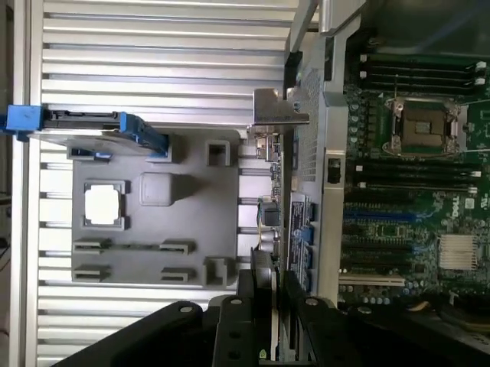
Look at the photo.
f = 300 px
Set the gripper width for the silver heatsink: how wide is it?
4.5 cm
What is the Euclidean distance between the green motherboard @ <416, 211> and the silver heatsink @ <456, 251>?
7.1 cm
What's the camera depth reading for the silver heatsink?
37.8 cm
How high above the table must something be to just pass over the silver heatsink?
2.6 cm
